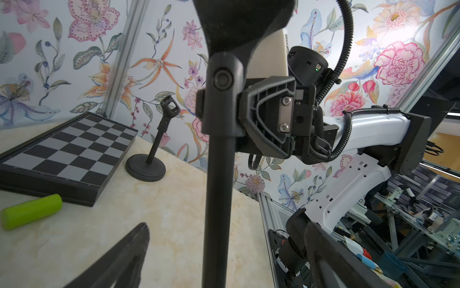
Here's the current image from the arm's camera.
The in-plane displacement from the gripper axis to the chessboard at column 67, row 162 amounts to 0.33 m left and 0.10 m down.
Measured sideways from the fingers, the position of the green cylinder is 0.30 m left.
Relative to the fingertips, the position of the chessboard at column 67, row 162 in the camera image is higher.
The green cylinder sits 0.25 m from the camera.
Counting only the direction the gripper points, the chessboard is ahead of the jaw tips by 0.22 m.
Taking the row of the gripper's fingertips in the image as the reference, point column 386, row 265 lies below it.
